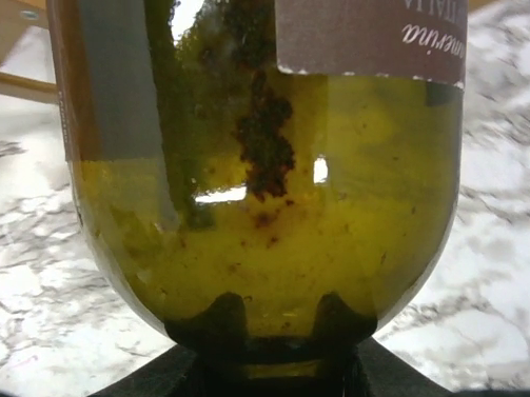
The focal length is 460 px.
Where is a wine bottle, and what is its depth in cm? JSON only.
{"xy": [261, 118], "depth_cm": 7.4}
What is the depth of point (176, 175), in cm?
7.7
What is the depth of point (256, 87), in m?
0.073
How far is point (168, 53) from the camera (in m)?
0.073
